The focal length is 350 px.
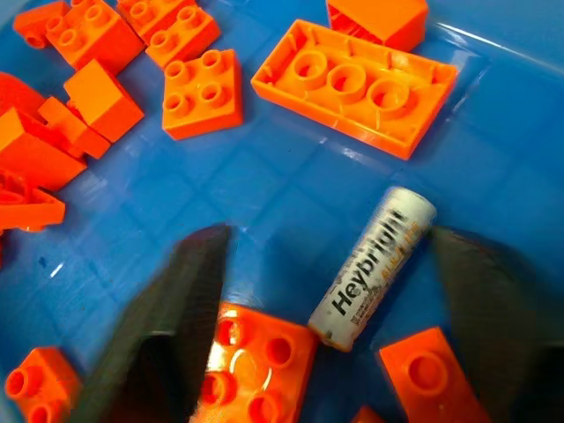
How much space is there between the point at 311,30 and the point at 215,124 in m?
0.050

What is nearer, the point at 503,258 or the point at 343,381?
the point at 503,258

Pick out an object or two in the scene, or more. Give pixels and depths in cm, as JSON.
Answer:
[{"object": "batteries", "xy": [375, 265], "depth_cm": 9.6}]

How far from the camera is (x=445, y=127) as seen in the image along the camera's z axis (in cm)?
11.3

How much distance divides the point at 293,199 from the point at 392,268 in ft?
0.132

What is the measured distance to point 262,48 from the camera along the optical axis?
0.148m

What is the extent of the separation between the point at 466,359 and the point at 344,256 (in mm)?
44

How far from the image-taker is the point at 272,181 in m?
0.124

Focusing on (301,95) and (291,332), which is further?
(301,95)

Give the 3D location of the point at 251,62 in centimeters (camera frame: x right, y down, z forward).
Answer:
(-1.1, -6.4, 14.7)

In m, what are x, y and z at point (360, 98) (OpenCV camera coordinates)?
(0.028, -0.038, 0.116)

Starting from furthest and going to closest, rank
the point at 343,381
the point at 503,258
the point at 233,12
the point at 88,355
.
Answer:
the point at 233,12 → the point at 88,355 → the point at 343,381 → the point at 503,258

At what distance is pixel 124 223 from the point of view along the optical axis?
0.137m

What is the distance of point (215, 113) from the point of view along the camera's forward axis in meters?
0.133

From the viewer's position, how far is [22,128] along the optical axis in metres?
0.130

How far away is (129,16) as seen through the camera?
6.43 inches

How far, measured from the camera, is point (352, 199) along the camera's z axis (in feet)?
0.373

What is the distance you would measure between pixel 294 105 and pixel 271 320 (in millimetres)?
74
